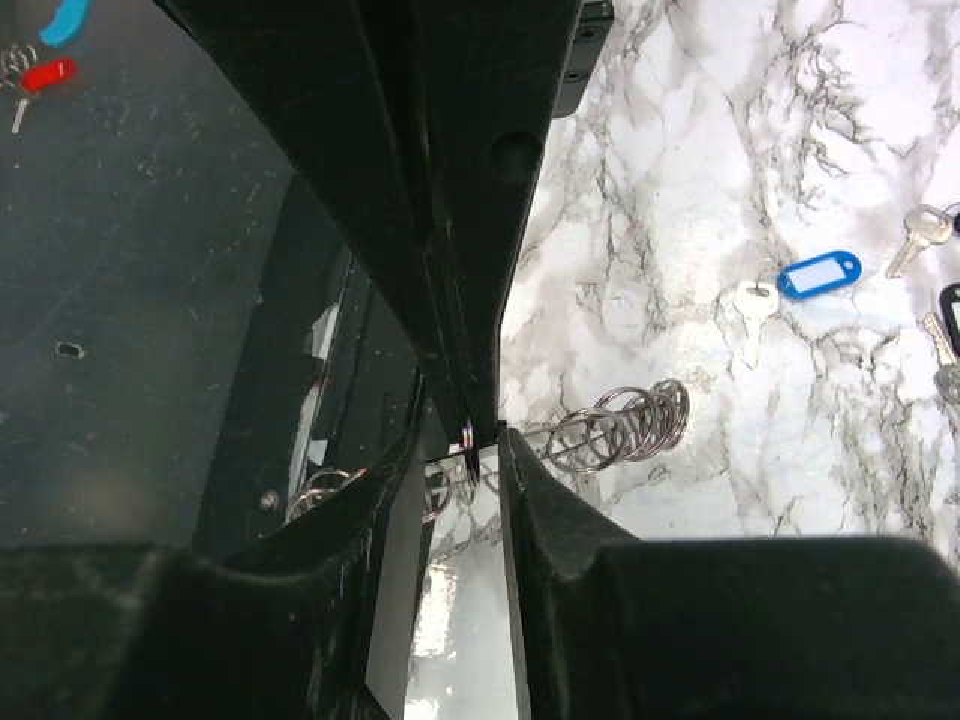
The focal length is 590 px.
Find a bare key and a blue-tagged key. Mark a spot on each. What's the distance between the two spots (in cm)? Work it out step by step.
Bare key: at (755, 299), depth ≈ 35.3 cm
Blue-tagged key: at (837, 269), depth ≈ 34.8 cm
Offset across the image ≈ 5.0 cm
Depth offset = 35.3 − 34.8 = 0.5 cm
Distance = √(offset across the image² + depth offset²) = √(5.0² + 0.5²) = 5.0 cm
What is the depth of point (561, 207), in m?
0.390
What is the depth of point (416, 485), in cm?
13.2
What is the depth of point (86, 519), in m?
0.381
